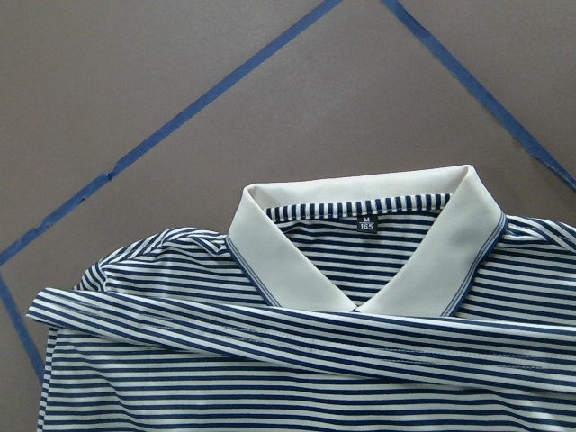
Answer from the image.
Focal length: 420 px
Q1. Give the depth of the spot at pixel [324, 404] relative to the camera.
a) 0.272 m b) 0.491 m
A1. a) 0.272 m

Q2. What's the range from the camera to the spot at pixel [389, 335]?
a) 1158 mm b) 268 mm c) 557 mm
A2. b) 268 mm

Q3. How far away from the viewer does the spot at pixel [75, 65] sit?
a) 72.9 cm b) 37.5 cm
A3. b) 37.5 cm

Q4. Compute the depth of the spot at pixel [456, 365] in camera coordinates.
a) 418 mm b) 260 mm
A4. b) 260 mm

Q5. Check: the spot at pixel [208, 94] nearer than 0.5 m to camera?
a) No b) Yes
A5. b) Yes

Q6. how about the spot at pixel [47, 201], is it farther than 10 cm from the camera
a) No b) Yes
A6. b) Yes

